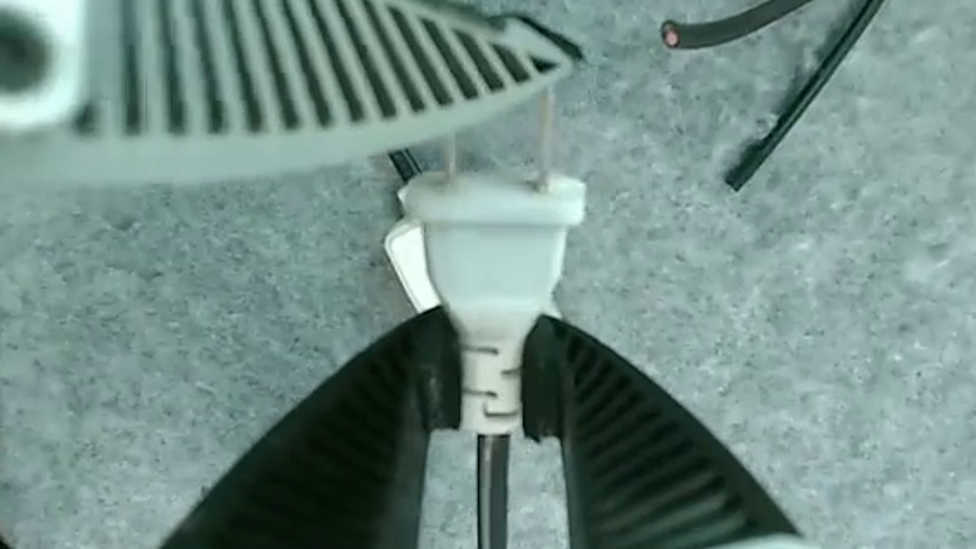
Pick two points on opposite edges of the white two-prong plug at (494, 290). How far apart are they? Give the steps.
Actual size ≈ 4.0 cm
Opposite edges: (494, 175), (494, 433)
Apparent size = 433 - 175 = 258 px
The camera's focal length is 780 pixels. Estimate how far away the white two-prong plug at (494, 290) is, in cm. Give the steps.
Depth = focal length * actual size / apparent size = 780 * 4.0 / 258 = 12.1 cm
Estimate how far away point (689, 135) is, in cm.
22.1
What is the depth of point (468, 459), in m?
0.228
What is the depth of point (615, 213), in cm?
22.2
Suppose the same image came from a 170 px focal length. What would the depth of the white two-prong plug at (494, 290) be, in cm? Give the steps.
Depth = focal length * actual size / apparent size = 170 * 4.0 / 258 = 2.6 cm
